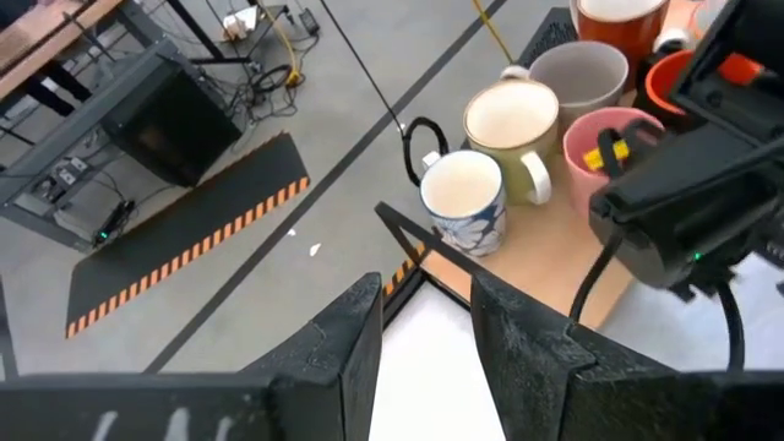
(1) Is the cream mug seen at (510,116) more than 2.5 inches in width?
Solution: Yep
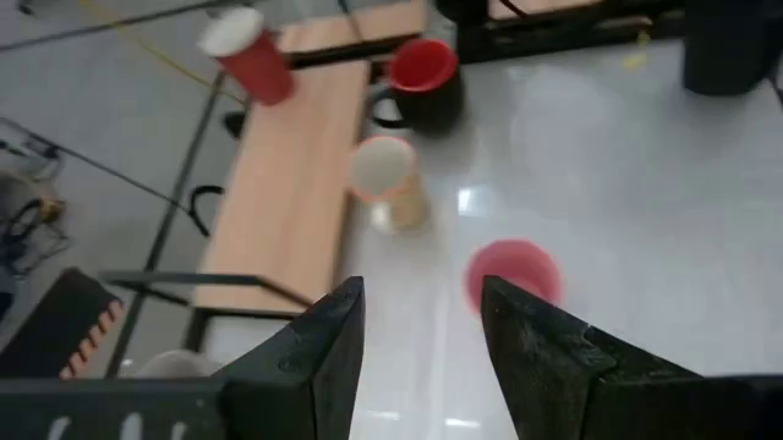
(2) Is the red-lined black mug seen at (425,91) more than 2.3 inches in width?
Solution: Yep
